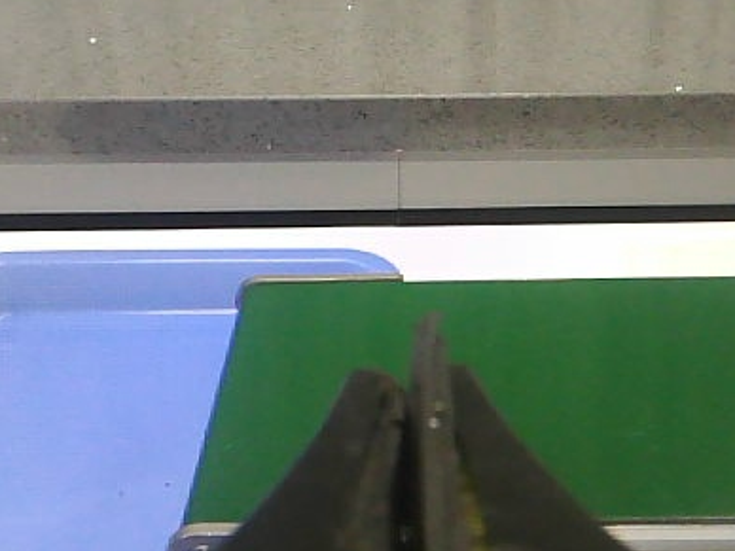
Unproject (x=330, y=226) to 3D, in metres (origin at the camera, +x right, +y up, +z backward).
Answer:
(-0.025, 0.034, -0.632)

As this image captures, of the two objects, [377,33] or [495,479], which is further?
[377,33]

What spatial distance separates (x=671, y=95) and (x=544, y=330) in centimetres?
22.7

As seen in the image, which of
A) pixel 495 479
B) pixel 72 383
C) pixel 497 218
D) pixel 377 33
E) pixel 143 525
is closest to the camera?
pixel 495 479

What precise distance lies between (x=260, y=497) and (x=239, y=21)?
458 millimetres

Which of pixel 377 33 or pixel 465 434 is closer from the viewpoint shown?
pixel 465 434

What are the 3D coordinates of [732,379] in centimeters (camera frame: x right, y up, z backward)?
(15.0, -4.3, -38.1)

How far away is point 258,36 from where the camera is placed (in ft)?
2.207

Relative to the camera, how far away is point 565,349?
1.317 feet

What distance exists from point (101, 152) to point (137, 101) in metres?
0.047

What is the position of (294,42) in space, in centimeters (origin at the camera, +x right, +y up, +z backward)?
(-5.2, 16.7, -66.0)

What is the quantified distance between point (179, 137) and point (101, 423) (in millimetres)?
205

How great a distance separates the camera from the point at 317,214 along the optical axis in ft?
2.064

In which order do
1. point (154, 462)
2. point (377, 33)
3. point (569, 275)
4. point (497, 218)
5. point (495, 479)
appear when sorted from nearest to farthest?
point (495, 479) < point (154, 462) < point (569, 275) < point (497, 218) < point (377, 33)

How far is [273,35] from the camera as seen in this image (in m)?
0.676

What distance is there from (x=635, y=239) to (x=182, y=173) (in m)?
0.298

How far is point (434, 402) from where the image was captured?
105mm

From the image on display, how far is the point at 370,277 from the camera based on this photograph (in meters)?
0.454

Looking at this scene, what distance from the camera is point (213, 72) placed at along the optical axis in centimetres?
61.4

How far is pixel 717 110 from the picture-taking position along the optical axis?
0.565 metres

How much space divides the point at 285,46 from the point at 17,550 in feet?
1.250

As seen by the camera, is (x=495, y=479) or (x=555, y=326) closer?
(x=495, y=479)

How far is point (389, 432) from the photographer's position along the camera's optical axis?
4.00 inches
